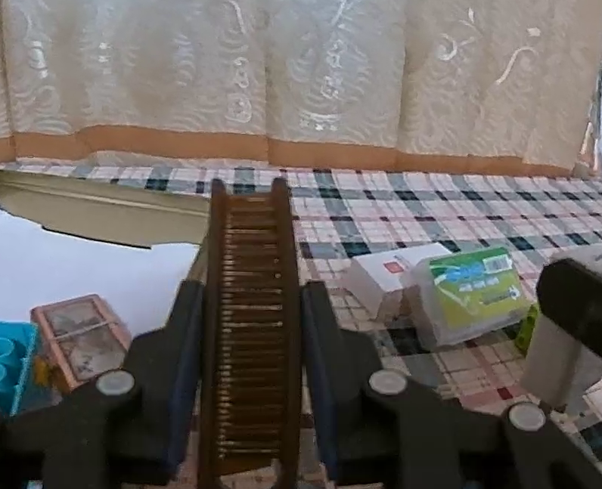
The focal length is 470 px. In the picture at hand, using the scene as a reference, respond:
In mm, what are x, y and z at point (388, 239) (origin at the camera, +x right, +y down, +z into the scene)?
(74, -3, 387)

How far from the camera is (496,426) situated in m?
0.077

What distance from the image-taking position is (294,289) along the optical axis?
11.8 cm

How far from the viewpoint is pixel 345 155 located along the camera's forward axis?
51.1 centimetres

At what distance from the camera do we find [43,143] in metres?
0.431

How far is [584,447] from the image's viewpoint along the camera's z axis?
200 mm

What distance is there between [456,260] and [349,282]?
7.4 cm

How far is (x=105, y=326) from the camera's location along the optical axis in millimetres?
218

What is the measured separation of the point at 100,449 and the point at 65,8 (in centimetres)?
45.2

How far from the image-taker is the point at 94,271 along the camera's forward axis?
28.5 cm

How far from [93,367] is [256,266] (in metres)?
0.117

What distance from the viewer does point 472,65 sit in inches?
18.83

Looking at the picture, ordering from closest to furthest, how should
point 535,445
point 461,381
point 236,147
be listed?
point 535,445 → point 461,381 → point 236,147

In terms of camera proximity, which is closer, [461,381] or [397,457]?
[397,457]

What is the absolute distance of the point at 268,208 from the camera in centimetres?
13.4

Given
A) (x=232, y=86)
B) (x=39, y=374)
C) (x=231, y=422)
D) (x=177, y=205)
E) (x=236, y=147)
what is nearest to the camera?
(x=231, y=422)

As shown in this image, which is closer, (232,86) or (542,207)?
(232,86)

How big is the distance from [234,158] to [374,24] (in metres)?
0.208

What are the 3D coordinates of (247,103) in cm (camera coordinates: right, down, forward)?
(-5.4, -14.5, 46.1)

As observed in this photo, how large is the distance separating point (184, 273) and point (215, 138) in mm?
224

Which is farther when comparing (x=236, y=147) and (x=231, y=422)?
(x=236, y=147)

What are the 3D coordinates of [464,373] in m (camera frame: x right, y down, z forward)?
(0.096, 0.078, 0.253)

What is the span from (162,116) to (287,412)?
16.58 inches
